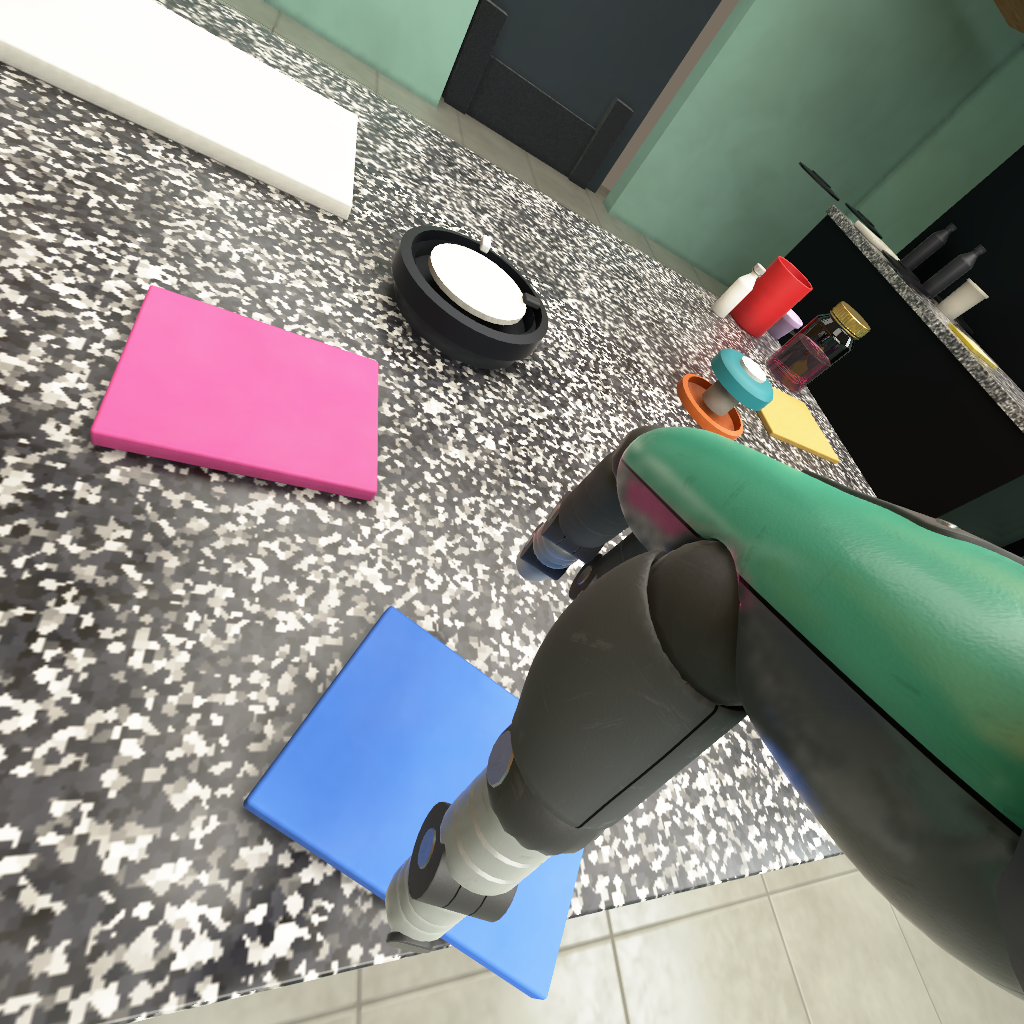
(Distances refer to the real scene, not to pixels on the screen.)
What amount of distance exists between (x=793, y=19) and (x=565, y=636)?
4241mm

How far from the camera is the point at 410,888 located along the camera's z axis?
13.9 cm

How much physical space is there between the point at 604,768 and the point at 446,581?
207 mm

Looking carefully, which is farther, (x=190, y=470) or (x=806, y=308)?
(x=806, y=308)

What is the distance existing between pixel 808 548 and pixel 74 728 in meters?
0.234

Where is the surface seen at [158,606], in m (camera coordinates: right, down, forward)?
(-0.146, 0.039, 0.218)

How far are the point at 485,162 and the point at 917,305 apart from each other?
76.51 inches

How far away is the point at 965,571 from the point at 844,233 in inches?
109.91

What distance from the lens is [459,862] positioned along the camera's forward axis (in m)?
0.128

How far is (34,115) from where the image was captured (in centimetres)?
32.9

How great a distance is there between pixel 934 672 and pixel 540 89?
410.7cm

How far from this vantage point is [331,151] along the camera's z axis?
1.533 feet

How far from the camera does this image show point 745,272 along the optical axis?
4230 millimetres

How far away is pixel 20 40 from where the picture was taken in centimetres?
33.7

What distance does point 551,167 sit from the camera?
11.758ft

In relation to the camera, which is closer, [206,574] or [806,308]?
[206,574]

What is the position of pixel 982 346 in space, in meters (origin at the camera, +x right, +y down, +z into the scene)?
(1.973, -0.694, 2.217)

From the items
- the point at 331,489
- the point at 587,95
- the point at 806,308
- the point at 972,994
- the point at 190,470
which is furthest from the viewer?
the point at 587,95

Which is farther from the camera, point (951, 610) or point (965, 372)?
point (965, 372)

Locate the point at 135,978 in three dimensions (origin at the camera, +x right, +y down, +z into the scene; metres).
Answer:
(-0.115, 0.142, 0.161)

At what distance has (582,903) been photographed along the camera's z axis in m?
0.242

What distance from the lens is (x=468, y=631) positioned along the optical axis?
0.950 ft

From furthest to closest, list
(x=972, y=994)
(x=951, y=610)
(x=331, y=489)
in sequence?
1. (x=972, y=994)
2. (x=331, y=489)
3. (x=951, y=610)
